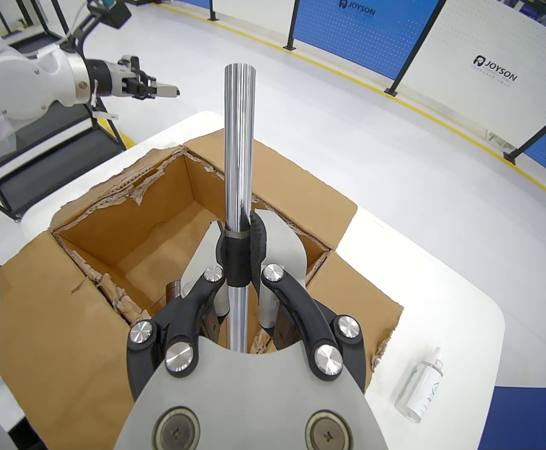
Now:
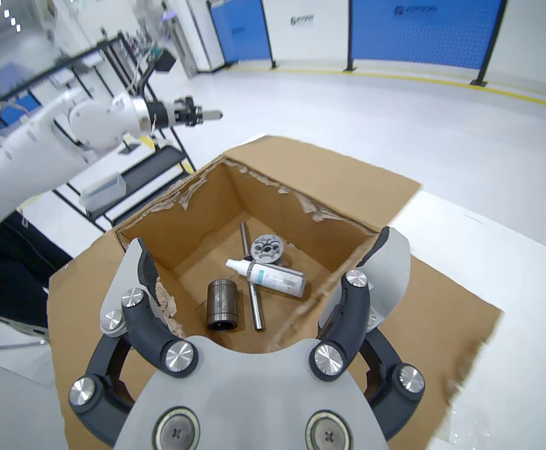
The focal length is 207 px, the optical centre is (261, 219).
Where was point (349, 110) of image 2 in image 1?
[285, 91]
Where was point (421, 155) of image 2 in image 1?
[341, 150]
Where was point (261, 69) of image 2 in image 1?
[198, 17]
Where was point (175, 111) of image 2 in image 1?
[123, 79]
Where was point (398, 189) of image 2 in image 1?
[343, 210]
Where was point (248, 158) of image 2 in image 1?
[214, 157]
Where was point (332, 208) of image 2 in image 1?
[296, 223]
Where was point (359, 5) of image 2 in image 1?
out of view
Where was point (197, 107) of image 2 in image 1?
[150, 78]
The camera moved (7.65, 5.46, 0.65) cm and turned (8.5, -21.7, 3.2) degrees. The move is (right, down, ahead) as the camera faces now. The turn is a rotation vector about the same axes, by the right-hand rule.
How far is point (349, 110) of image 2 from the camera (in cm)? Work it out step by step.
Same point in image 1: (285, 91)
Lens distortion: too large to triangulate
Depth by eye ≈ 197.8 cm
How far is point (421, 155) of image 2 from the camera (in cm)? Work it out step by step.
Same point in image 1: (341, 150)
Lens distortion: too large to triangulate
Depth by eye ≈ 137.1 cm
